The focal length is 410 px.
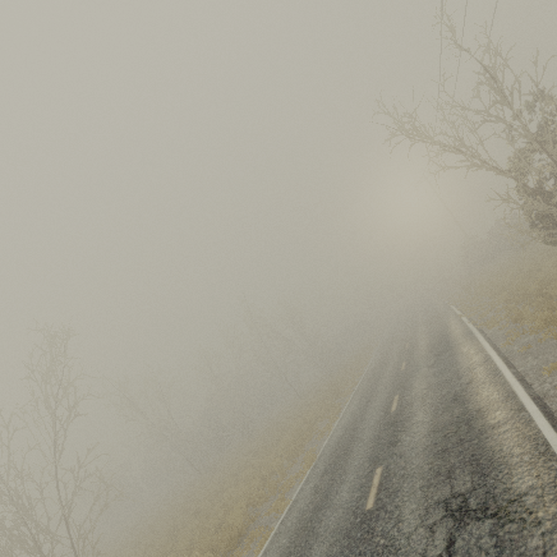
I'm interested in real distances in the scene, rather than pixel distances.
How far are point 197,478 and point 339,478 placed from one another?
91.6ft

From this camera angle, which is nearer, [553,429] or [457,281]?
[553,429]

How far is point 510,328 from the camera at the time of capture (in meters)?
14.2

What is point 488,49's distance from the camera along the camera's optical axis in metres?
11.3

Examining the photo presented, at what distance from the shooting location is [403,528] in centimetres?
624

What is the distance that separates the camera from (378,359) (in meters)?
28.2

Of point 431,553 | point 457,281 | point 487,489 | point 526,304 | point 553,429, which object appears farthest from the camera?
point 457,281

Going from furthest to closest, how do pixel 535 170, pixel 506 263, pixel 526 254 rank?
pixel 506 263
pixel 526 254
pixel 535 170

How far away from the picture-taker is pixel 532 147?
465 inches

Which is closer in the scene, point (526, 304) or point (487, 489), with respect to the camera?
point (487, 489)

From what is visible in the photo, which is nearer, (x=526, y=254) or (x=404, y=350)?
(x=404, y=350)

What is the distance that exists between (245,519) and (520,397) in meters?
9.71

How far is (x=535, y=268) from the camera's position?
2007 centimetres

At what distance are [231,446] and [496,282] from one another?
1135 inches

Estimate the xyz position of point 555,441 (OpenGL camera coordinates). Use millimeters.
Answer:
(4364, -2583, -5961)

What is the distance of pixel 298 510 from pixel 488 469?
6053mm

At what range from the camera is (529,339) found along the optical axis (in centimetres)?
1180

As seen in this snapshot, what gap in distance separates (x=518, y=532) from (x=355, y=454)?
23.9 feet
